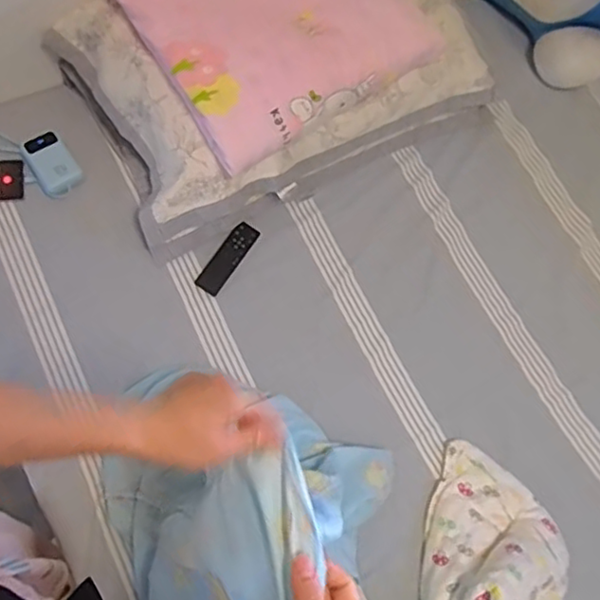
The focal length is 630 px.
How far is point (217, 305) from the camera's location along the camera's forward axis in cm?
100.6

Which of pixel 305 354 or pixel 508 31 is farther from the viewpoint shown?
pixel 508 31

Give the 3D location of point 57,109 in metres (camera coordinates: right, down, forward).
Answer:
(-0.422, -0.332, 1.030)

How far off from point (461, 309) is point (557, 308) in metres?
0.202

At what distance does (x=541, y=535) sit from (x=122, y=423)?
73.3cm

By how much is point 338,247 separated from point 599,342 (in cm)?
47.3

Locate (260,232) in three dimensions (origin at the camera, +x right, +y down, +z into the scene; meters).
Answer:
(-0.068, -0.113, 1.041)

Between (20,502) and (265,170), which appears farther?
(20,502)

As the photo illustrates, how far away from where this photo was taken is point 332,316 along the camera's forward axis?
1.024m

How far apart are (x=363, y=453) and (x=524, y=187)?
589mm

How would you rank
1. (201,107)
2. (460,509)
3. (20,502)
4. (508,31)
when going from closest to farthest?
1. (201,107)
2. (460,509)
3. (20,502)
4. (508,31)

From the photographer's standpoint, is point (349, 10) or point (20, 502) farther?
point (20, 502)

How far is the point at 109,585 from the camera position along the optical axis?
825 millimetres

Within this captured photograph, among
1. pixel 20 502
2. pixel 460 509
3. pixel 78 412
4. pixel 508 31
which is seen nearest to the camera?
pixel 78 412

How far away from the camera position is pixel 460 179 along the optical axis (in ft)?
3.842

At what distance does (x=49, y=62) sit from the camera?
37.90 inches

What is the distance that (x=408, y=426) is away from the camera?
3.304ft

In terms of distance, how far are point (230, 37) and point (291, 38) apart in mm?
91

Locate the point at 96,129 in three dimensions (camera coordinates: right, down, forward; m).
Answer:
(-0.365, -0.306, 1.071)

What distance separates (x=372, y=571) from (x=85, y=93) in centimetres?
87.3

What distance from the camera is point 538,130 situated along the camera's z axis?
1.260 meters

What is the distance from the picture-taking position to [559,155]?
4.112 feet

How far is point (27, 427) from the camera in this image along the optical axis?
0.416 metres
